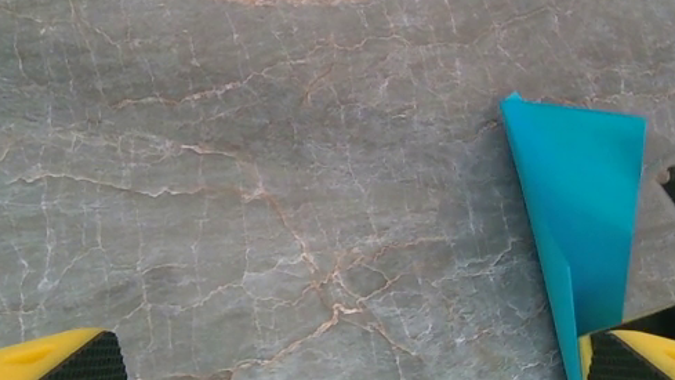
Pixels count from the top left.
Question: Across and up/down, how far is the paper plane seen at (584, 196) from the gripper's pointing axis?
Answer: right 127 mm / down 81 mm

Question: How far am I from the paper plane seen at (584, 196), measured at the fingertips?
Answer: 246 mm

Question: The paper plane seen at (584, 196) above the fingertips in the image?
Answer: yes

